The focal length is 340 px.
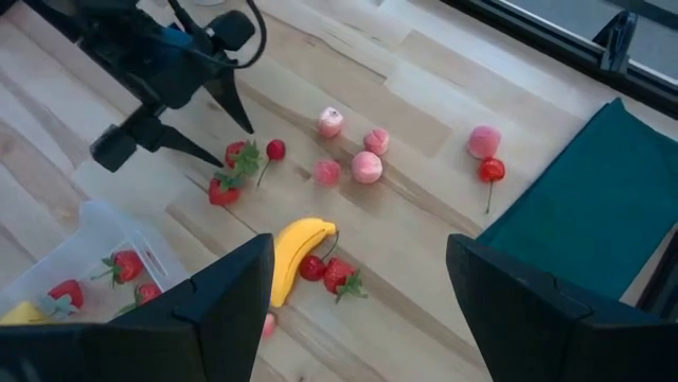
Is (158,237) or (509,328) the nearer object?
(509,328)

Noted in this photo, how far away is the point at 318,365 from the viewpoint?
327mm

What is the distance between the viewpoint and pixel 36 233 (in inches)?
15.49

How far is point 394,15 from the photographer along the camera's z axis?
428 mm

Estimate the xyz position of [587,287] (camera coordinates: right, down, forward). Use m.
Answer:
(0.230, 0.089, 0.315)

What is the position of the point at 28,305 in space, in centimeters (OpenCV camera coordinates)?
(-30.9, 11.4, 34.1)

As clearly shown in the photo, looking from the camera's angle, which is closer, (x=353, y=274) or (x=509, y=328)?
(x=509, y=328)

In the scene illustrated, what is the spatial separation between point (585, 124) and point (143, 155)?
0.50 m

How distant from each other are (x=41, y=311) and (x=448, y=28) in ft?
1.79

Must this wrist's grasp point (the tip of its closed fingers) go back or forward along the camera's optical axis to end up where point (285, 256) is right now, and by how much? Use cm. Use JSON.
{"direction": "forward", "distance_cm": 21.8}

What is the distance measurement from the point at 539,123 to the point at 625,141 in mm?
81

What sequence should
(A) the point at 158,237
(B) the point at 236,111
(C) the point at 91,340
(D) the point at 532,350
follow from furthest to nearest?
(A) the point at 158,237 > (B) the point at 236,111 > (D) the point at 532,350 > (C) the point at 91,340

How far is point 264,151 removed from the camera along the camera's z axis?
1.294ft

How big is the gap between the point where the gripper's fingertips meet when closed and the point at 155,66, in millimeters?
239

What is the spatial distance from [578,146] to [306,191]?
0.29m

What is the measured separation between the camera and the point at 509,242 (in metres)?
0.33

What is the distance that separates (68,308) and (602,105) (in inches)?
23.53

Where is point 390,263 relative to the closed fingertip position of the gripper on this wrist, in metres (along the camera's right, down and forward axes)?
(0.041, 0.055, 0.238)

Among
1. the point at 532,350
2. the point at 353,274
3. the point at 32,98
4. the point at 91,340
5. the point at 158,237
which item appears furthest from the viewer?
the point at 32,98

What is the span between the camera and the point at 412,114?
1.277 ft

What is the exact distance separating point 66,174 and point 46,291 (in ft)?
0.44

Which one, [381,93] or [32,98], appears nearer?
[381,93]

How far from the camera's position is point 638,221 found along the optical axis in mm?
328

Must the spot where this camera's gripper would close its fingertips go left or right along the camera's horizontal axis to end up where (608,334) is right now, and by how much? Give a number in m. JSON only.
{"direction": "right", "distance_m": 0.032}

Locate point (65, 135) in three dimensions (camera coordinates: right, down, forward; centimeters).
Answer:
(-34.2, -6.8, 42.7)

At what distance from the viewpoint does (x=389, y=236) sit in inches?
13.94

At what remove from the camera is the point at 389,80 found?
0.40 m
